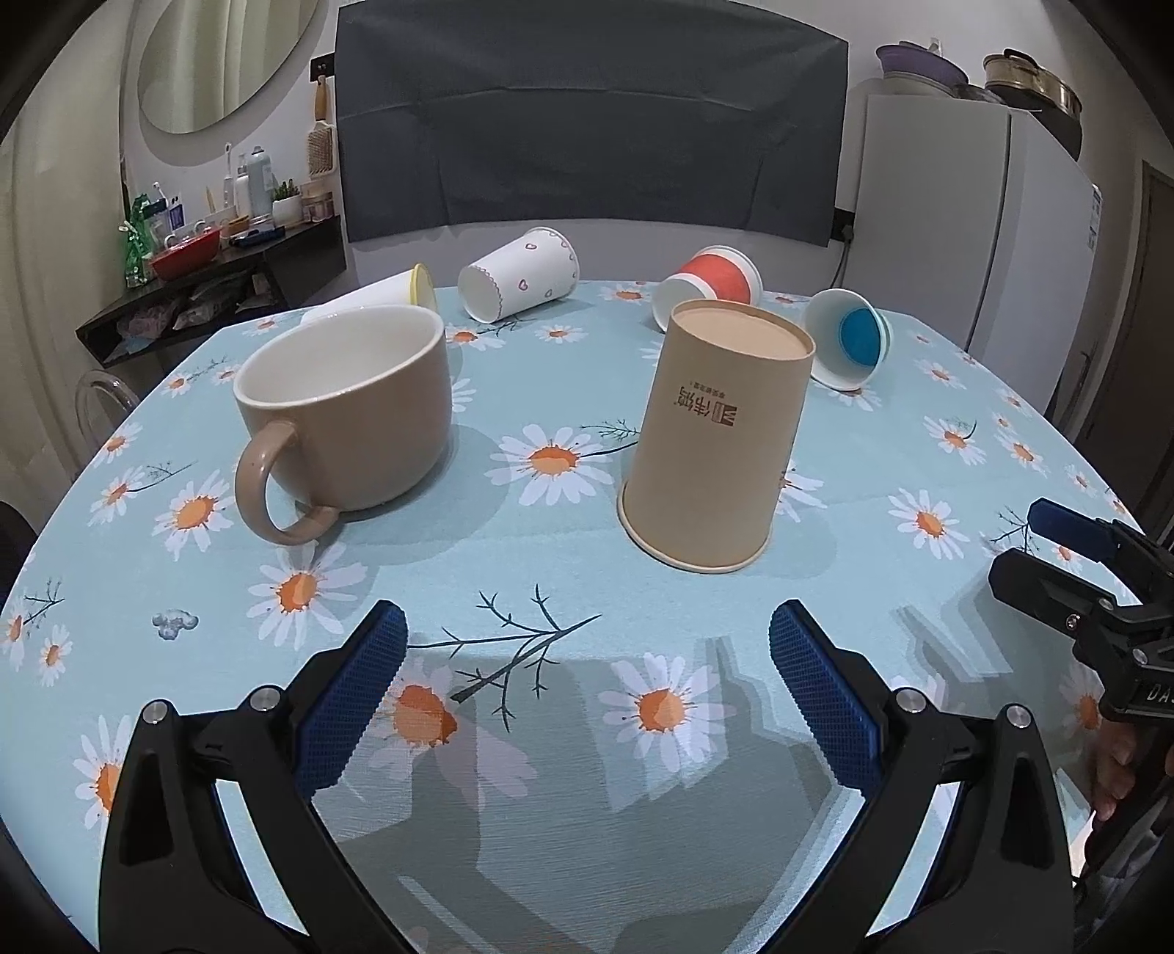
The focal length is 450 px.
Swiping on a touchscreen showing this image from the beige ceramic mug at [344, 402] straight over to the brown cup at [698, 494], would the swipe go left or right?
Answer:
right
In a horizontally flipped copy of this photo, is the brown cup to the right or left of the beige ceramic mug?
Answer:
left
